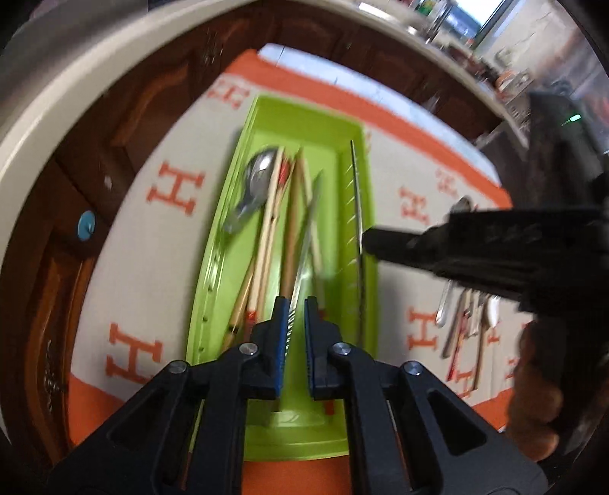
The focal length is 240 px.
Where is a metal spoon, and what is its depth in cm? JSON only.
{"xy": [259, 169], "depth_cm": 20.4}
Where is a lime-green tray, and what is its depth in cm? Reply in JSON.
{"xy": [299, 430], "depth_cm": 13.6}
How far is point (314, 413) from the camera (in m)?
0.149
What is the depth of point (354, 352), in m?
0.078
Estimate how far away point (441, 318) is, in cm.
22.1
